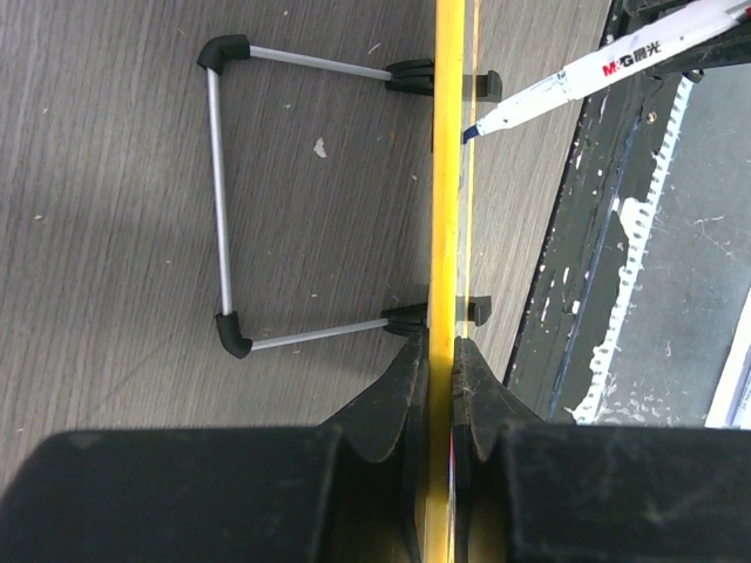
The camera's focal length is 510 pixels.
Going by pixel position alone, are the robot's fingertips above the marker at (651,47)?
No.
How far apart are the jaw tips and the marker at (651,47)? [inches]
The marker at (651,47) is 3.9 inches away.
